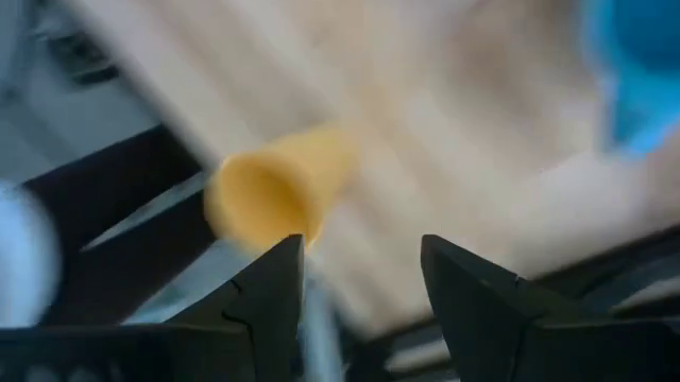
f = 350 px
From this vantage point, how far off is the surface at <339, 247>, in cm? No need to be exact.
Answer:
36cm
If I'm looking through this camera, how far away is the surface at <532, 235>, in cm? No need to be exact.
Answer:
28cm
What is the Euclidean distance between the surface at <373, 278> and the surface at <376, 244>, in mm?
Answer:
43mm
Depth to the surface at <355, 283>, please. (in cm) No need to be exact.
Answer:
37cm
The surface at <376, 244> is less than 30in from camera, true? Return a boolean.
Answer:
True
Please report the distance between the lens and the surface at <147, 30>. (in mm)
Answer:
326mm
